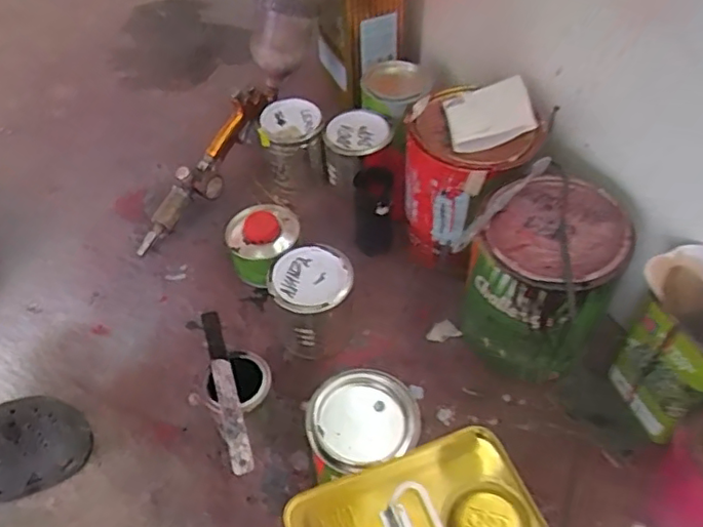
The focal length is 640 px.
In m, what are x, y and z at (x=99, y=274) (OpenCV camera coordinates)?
(-0.368, 0.016, 0.928)

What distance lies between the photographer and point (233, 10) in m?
1.379

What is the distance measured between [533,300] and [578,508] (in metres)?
0.234

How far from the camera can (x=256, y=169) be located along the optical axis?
1.069 m

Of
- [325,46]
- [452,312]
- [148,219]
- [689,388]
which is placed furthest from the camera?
[325,46]

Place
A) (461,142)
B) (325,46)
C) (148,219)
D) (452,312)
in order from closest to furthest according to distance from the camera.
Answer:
1. (461,142)
2. (452,312)
3. (148,219)
4. (325,46)

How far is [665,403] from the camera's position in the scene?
69.2 centimetres

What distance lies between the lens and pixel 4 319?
86.1 centimetres

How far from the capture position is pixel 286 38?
0.969m

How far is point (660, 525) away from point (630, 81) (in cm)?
47.3

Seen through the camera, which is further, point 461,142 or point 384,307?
point 384,307

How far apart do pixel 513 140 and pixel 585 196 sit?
114 mm

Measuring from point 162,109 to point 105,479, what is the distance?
735mm

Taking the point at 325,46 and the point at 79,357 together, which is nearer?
the point at 79,357

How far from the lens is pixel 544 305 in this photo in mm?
667

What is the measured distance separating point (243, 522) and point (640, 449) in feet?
1.499

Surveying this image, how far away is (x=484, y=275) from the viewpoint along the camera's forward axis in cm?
70.0

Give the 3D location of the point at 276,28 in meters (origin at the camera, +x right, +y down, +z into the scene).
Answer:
(-0.115, -0.362, 0.978)

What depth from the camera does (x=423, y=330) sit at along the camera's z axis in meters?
0.861

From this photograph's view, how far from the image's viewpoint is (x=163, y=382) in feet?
2.582

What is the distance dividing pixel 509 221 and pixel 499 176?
0.193ft

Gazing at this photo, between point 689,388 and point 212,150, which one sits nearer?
point 689,388

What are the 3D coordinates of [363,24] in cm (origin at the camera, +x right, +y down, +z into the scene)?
(2.0, -38.4, 101.9)
